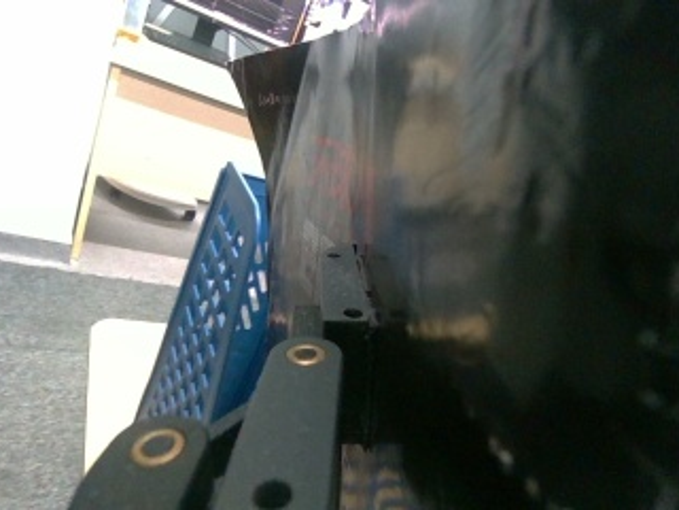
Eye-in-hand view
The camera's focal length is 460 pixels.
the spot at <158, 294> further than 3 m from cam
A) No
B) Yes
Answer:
A) No
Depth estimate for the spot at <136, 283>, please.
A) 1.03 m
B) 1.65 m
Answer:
B) 1.65 m
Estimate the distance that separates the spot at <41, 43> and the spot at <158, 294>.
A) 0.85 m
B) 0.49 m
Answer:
A) 0.85 m
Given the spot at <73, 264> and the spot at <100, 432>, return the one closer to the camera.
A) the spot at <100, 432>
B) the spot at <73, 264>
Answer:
A) the spot at <100, 432>
